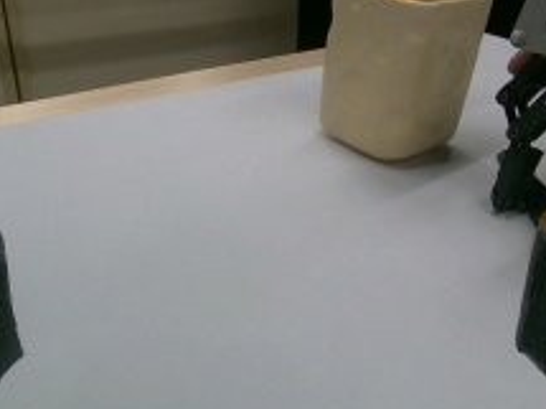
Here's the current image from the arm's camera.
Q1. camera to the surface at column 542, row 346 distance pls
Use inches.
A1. 3.7 in

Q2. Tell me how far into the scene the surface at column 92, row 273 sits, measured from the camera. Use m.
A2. 0.267 m

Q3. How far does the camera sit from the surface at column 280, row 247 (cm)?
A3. 30.0 cm

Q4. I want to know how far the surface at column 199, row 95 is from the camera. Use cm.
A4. 48.3 cm

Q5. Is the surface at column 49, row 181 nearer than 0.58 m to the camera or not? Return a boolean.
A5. True

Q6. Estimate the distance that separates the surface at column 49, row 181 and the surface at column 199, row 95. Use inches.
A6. 7.2 in

